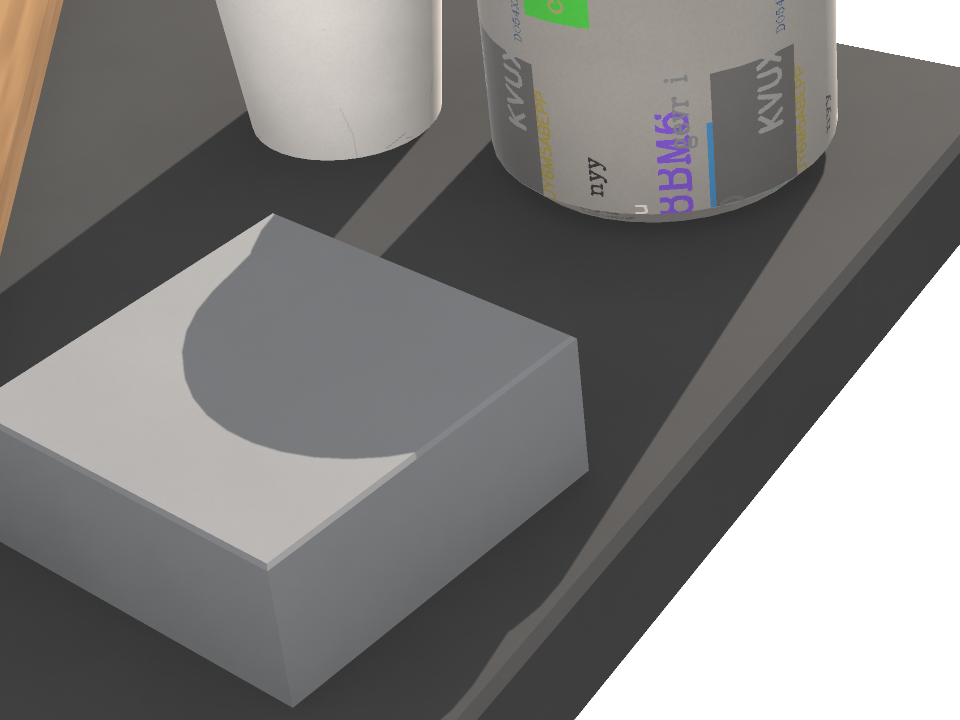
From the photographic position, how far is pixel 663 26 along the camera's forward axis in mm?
546

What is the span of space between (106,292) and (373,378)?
0.385 ft

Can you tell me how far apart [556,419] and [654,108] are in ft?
0.313

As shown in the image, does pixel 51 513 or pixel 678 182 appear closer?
pixel 51 513

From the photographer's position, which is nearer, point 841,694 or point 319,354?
point 319,354

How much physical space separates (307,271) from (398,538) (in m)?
0.074

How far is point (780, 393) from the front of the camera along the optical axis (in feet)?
1.773

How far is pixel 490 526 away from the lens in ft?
1.602

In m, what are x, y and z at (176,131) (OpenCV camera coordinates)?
(-0.076, -0.057, 0.638)

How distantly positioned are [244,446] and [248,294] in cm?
5.1

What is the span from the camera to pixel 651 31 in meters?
0.547

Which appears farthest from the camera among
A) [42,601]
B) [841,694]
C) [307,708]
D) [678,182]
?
[841,694]

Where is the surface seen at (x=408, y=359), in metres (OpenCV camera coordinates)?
(-0.014, 0.000, 0.488)

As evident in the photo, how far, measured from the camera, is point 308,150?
0.618m

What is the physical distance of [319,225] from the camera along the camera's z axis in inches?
23.42

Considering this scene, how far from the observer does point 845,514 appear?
6.098 ft

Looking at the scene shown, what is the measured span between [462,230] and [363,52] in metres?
0.050

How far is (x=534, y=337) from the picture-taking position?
0.490m

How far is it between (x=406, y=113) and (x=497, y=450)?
15.7 cm

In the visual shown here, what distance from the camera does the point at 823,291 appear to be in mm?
553

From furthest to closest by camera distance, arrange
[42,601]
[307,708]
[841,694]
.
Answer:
[841,694]
[42,601]
[307,708]

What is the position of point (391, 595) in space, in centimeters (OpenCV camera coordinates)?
(-1.6, 4.3, 47.1)
